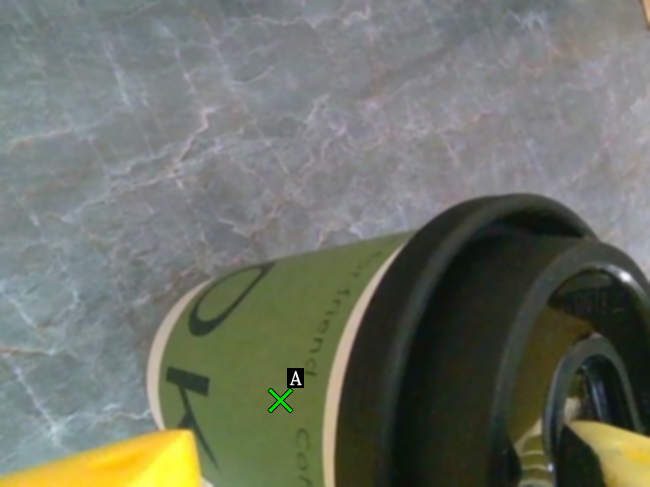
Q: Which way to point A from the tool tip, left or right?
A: Left
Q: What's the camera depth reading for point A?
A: 11.3 cm
